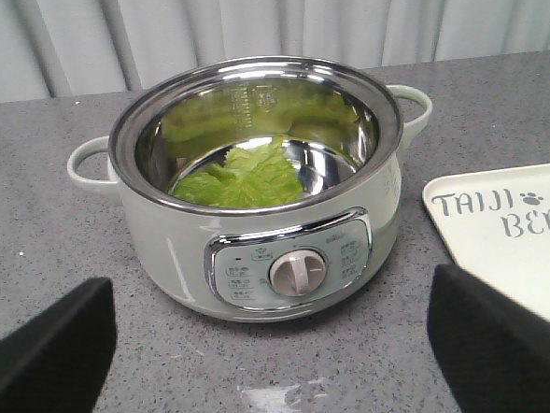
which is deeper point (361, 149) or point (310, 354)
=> Point (361, 149) is more distant.
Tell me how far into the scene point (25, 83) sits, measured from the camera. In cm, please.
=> I'd say 73.2 cm.
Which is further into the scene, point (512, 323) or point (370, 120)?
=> It's point (370, 120).
